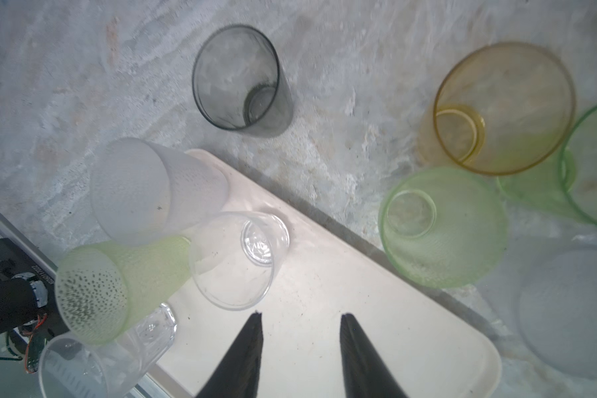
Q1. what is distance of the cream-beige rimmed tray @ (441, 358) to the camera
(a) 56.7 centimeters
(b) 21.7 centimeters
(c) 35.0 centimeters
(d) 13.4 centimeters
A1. b

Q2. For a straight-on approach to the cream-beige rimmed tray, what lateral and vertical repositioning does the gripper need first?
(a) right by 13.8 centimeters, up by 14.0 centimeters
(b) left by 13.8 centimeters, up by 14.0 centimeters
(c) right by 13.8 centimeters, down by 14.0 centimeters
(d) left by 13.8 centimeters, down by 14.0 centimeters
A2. c

